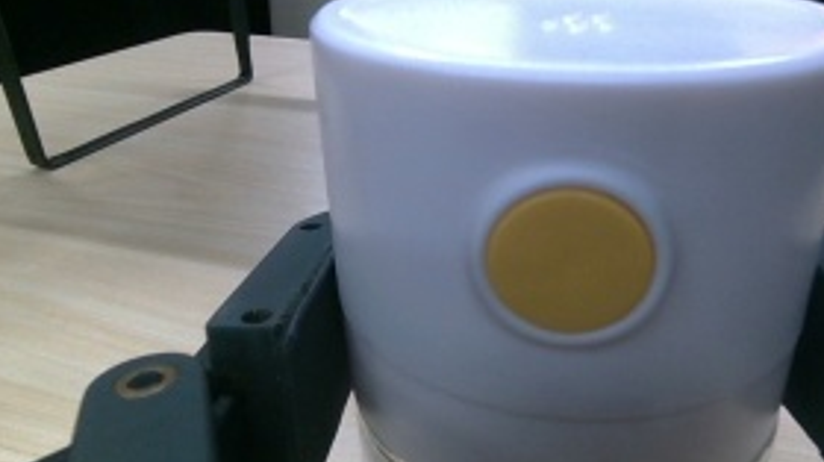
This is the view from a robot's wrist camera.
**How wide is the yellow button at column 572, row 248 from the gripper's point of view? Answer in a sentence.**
To fit around the yellow button at column 572, row 248, the fingers should spread 0.015 m.

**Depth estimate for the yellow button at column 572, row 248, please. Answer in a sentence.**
The distance from the camera to the yellow button at column 572, row 248 comes out to 0.056 m.

